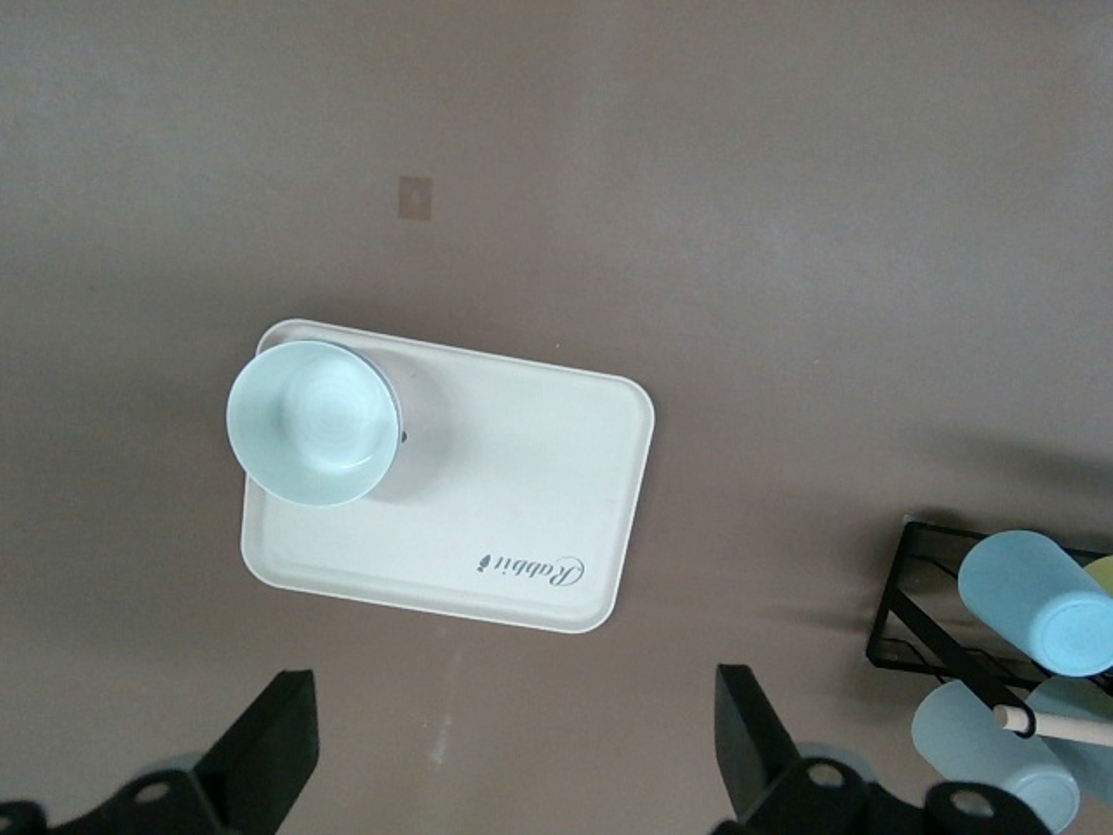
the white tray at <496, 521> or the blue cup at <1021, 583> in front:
the blue cup
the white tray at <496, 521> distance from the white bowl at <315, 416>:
0.163 m
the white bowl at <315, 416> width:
0.118 m
